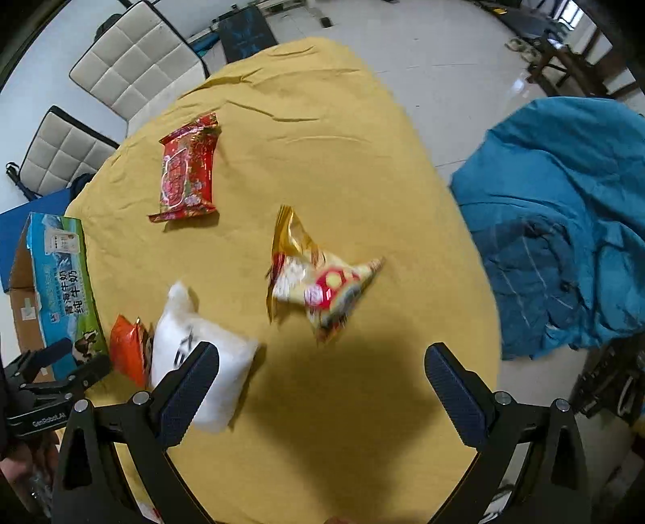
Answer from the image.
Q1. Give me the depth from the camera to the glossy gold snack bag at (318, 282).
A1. ~15.2 centimetres

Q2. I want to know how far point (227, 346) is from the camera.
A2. ~17.8 centimetres

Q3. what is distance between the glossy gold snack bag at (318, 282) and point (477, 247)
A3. ~43.2 centimetres

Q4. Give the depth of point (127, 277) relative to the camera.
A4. ~24.4 centimetres

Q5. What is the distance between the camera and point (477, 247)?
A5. ~43.3 centimetres

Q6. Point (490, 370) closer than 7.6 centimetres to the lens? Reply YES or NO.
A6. NO

